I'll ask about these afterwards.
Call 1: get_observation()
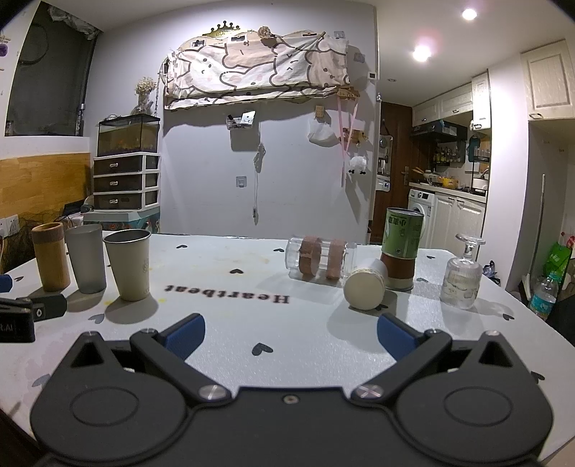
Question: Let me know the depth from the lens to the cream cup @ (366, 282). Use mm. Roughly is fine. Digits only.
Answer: 391

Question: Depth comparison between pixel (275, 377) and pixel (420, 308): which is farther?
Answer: pixel (420, 308)

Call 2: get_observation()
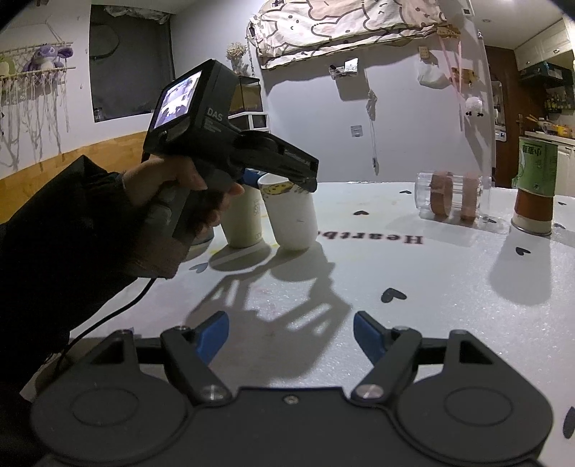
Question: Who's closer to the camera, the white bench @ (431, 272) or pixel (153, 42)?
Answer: white bench @ (431, 272)

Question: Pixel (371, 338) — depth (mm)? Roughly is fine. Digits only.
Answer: 107

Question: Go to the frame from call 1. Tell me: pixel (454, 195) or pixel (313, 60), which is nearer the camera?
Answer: pixel (313, 60)

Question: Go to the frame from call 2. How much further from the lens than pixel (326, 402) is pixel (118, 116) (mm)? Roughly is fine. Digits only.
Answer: 1027

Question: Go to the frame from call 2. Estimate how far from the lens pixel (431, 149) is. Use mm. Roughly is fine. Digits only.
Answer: 1054

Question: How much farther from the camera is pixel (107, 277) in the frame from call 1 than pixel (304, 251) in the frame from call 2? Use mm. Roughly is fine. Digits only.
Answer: 82

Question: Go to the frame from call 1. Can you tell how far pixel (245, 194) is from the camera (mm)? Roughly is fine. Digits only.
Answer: 1329

